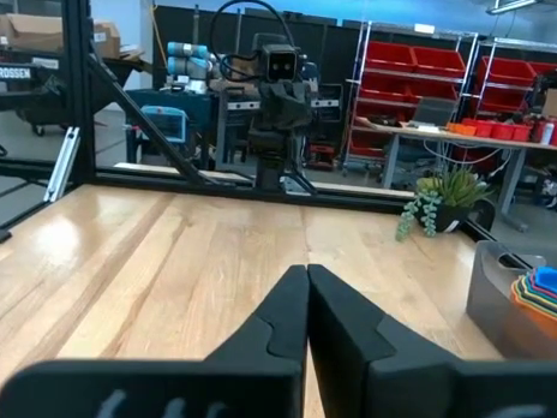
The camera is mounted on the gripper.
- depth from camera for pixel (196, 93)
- 2.56 m
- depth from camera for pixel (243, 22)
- 4.18 m
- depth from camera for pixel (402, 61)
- 4.12 m
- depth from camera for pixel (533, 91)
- 3.70 m
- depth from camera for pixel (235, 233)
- 0.59 m
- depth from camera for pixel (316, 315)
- 0.09 m
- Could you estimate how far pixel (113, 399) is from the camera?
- 0.04 m
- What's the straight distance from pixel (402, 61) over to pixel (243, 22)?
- 1.75 m
